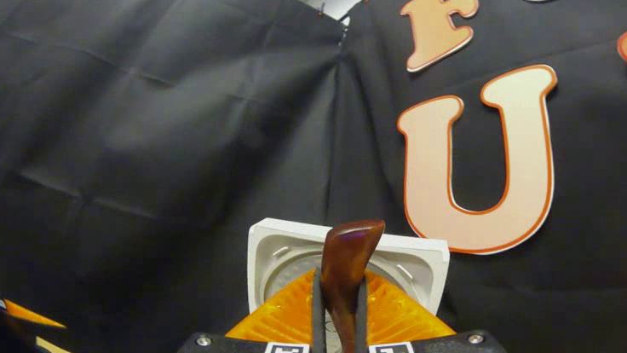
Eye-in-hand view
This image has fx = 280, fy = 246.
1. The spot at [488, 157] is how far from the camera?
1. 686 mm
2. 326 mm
2
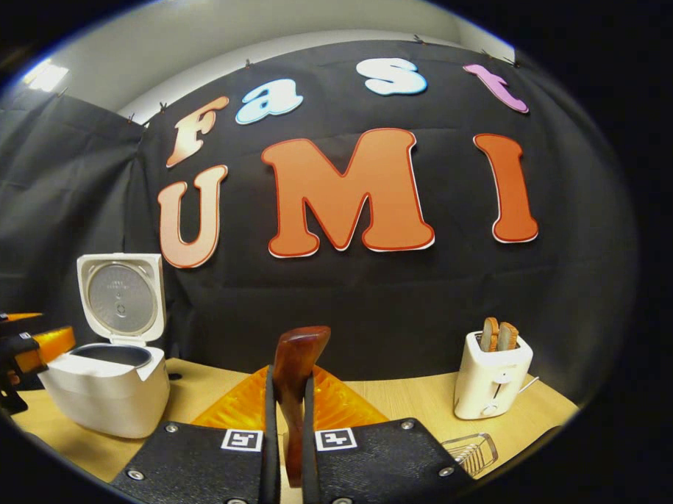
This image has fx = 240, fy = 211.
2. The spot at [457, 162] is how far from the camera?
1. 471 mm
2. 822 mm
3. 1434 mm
1
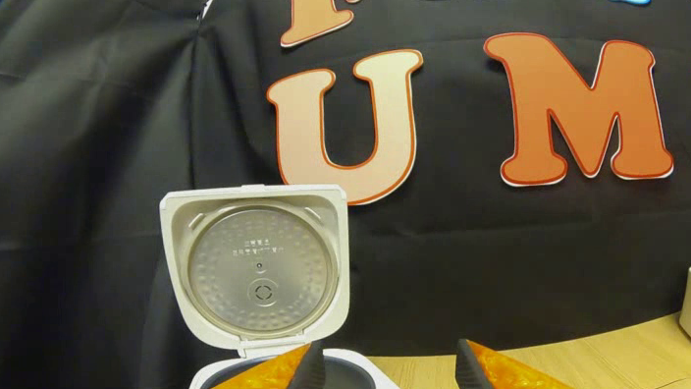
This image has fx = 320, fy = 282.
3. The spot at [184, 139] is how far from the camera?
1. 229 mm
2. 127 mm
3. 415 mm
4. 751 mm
4
